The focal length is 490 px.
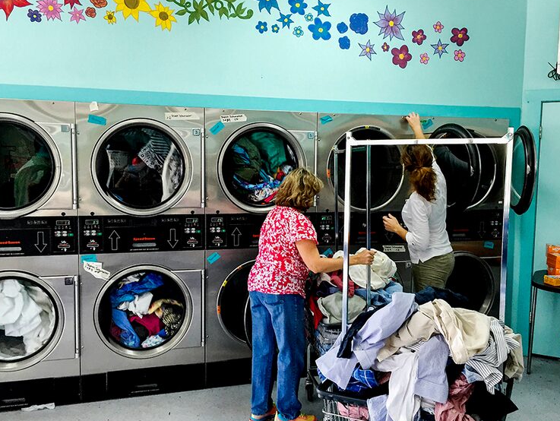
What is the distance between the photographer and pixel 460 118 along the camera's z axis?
149 inches

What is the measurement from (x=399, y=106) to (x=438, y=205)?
1.20 metres

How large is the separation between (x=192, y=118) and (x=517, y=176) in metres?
2.65

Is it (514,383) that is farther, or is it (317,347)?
(514,383)

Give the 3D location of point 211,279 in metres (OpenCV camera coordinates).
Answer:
(-0.46, 0.46, 3.31)

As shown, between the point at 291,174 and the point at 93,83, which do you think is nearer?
the point at 291,174

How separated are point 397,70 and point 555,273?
1.97 metres

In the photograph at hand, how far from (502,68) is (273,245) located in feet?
9.16

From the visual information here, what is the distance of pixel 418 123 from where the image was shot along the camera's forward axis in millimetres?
3535

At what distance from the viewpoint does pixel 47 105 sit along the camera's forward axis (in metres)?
2.97

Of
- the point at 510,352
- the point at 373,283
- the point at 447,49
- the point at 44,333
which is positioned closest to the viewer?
the point at 510,352

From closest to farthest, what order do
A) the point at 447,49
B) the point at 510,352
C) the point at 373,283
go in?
the point at 510,352 → the point at 373,283 → the point at 447,49

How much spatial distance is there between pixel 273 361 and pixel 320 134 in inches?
61.4

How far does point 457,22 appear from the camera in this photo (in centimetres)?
406

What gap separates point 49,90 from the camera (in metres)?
3.28

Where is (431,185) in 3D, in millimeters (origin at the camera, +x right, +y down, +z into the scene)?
(933, -152, 3025)

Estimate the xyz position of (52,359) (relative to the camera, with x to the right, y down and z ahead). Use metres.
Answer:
(-1.41, 0.92, 3.06)

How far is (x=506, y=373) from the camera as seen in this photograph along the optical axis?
176 centimetres

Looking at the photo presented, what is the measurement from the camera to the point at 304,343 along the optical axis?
2801 mm

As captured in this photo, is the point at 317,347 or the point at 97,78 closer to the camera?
the point at 317,347

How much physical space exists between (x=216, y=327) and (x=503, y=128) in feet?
8.89

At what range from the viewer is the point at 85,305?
309 cm

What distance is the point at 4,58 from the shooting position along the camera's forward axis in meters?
3.20
